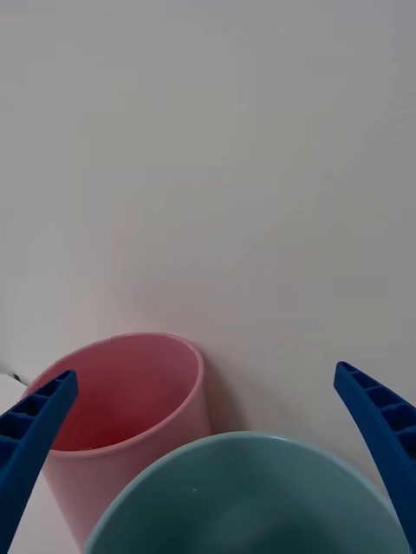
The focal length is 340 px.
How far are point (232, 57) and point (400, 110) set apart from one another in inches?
4.49

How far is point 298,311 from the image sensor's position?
0.887 feet

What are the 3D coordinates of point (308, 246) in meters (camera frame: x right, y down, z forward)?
(0.075, -0.024, 0.245)

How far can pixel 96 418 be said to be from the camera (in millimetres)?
371

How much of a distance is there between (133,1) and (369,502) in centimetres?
36.8

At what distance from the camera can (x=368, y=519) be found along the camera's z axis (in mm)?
180

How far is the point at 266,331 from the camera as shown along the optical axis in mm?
296

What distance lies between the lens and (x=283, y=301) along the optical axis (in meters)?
0.275

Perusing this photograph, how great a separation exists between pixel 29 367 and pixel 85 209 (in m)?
0.455

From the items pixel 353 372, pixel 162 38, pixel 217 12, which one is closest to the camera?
pixel 353 372

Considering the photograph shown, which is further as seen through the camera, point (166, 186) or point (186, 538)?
point (166, 186)

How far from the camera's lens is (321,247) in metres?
0.239

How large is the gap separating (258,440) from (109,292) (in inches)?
10.23

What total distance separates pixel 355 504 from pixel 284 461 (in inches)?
1.80

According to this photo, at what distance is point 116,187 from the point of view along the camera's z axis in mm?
339

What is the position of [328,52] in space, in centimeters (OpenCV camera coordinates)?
(7.2, -13.2, 19.5)

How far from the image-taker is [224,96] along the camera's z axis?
9.49 inches

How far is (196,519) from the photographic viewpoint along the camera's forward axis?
233 mm

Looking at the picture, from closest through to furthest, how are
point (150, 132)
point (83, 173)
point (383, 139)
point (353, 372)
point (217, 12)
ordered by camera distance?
point (353, 372), point (383, 139), point (217, 12), point (150, 132), point (83, 173)

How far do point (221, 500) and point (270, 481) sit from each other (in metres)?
0.038

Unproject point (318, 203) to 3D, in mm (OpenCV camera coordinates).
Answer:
(77, -51, 230)

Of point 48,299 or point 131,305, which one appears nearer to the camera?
point 131,305

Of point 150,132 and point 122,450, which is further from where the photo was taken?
point 150,132
